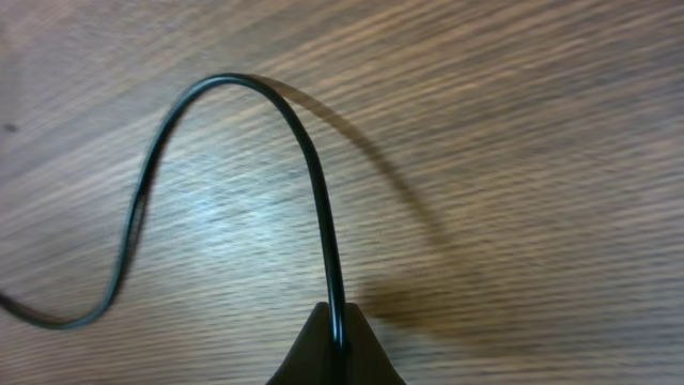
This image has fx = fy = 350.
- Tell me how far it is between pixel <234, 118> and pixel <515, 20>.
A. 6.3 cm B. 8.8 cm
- B
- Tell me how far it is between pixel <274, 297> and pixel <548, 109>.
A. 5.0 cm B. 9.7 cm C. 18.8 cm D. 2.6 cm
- B
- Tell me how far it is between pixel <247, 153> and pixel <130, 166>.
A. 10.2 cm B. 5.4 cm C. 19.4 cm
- B
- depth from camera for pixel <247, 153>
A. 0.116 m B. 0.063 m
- A
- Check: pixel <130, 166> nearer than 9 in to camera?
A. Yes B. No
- A
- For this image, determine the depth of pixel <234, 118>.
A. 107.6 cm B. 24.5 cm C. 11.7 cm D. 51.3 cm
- C
